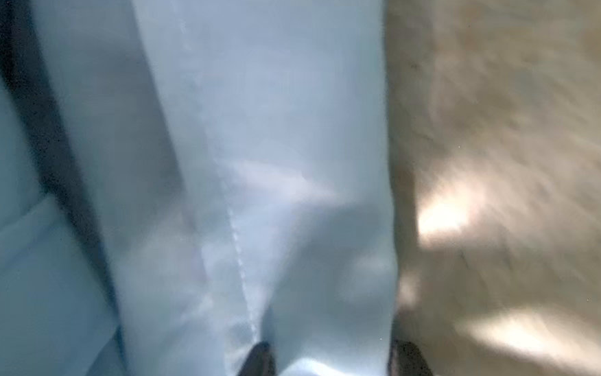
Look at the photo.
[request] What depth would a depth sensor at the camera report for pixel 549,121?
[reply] 6.4 centimetres
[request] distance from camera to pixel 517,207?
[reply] 7.4 centimetres
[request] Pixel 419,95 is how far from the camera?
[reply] 7.4 centimetres
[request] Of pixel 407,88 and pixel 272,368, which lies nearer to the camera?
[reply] Pixel 407,88
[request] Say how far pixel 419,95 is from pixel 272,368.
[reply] 5.7 centimetres
